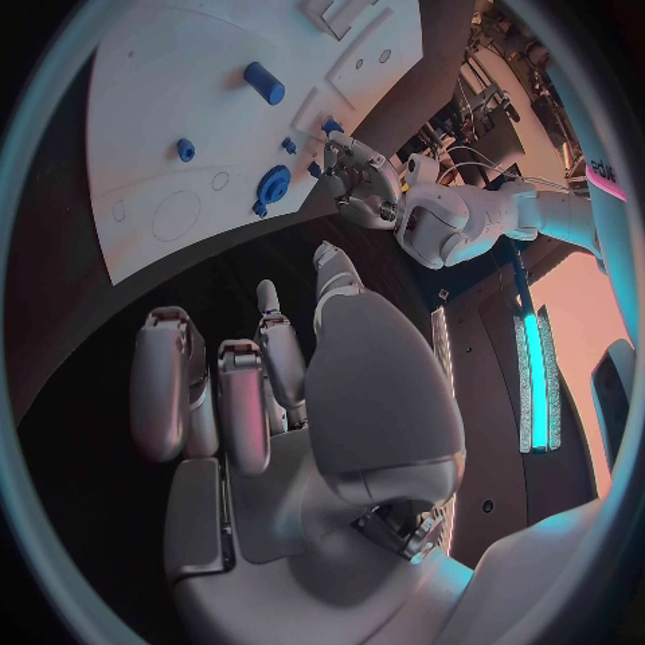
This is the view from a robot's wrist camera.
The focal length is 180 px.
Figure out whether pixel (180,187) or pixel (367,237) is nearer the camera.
pixel (180,187)
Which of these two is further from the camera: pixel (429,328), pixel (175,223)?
pixel (429,328)
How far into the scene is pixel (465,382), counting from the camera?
1.23 m
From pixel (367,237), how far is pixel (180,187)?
1.78 m
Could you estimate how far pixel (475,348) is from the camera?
1.34 m
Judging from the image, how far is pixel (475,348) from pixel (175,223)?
2.07 m
